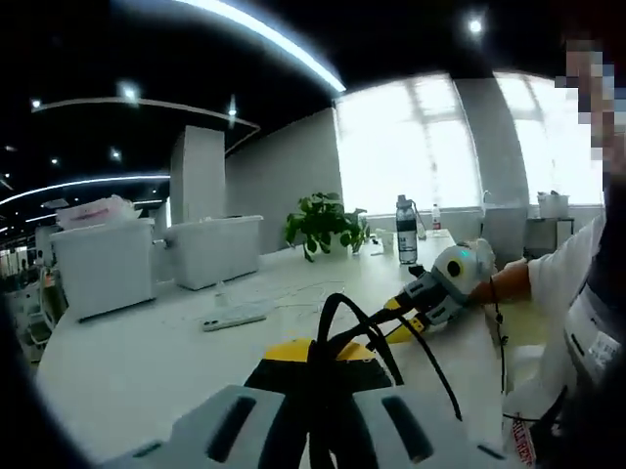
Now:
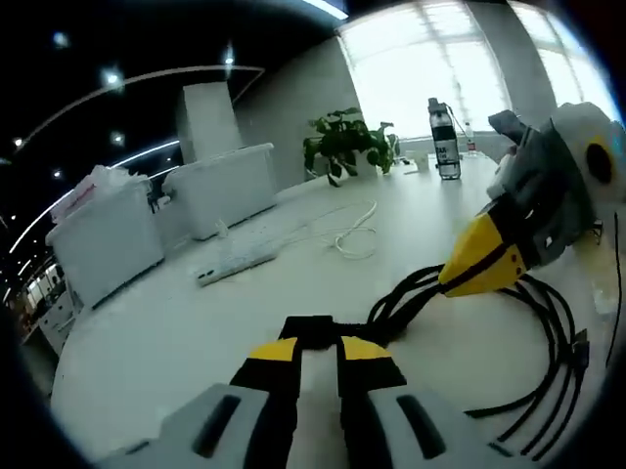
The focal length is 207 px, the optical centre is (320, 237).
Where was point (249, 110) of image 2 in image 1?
[241, 165]
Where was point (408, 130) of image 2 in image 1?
[381, 207]
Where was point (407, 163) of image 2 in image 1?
[375, 243]
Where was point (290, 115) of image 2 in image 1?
[276, 178]
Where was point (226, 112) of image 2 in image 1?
[218, 162]
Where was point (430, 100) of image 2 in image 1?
[400, 196]
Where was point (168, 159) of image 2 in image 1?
[154, 191]
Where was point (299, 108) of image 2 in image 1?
[286, 173]
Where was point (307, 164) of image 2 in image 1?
[289, 238]
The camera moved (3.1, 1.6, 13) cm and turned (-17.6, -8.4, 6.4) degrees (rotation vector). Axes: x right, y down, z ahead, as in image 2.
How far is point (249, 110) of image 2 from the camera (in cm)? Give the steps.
Same point in image 1: (241, 165)
Lens distortion: too large to triangulate
Depth by eye ~ 325.6 cm
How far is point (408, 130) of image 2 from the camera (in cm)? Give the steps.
Same point in image 1: (381, 207)
Lens distortion: too large to triangulate
Depth by eye ~ 194.1 cm
